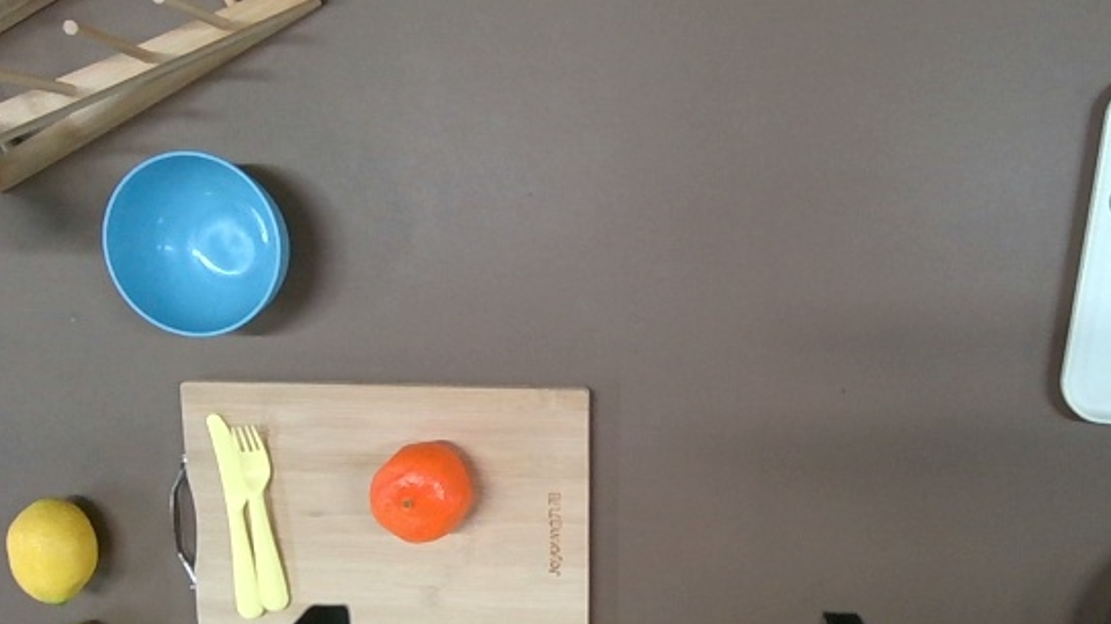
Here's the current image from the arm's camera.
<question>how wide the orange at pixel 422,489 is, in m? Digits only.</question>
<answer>0.076</answer>
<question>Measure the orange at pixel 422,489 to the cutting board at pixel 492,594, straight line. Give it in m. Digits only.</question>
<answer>0.125</answer>
